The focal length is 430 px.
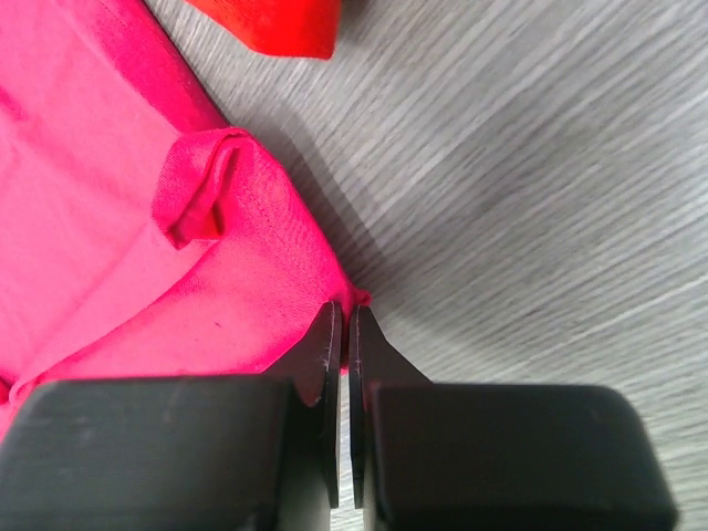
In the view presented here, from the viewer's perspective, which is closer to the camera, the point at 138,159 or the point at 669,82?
the point at 669,82

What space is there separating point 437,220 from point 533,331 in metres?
0.044

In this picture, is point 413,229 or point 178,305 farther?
point 178,305

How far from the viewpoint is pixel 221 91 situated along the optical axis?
0.546ft

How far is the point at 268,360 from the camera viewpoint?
7.77 inches

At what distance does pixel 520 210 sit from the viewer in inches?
4.75

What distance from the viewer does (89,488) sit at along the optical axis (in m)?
0.030

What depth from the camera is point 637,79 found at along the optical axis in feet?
0.323

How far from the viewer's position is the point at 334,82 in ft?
0.459

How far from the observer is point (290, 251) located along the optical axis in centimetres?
16.2

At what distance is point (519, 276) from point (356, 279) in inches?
2.25

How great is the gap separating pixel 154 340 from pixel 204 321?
55 millimetres

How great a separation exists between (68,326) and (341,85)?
281 millimetres

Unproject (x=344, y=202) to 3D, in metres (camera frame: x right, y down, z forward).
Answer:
(-0.004, -0.022, 0.151)

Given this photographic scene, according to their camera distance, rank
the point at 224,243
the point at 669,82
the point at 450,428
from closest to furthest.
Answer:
the point at 450,428 → the point at 669,82 → the point at 224,243

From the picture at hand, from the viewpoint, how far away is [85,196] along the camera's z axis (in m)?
0.239

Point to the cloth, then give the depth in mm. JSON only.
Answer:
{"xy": [134, 221], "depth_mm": 222}

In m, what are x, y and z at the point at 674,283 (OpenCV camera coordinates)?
(0.079, 0.005, 0.106)
